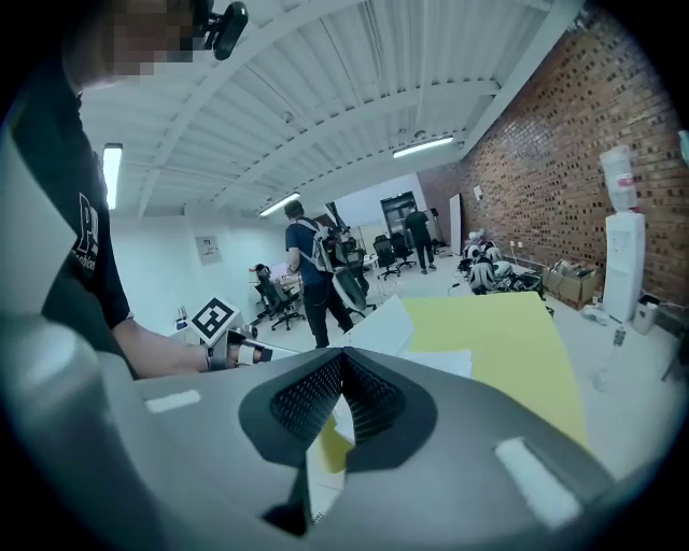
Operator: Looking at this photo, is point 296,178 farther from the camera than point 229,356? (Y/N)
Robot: Y.
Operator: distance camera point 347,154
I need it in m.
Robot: Around 2.92m.
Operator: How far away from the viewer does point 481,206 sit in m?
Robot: Around 2.90m.
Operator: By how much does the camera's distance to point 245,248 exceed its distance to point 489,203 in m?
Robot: Around 1.05m.
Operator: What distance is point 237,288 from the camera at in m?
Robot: Around 3.20m.
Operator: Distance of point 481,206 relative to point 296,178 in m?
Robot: Around 4.27m.
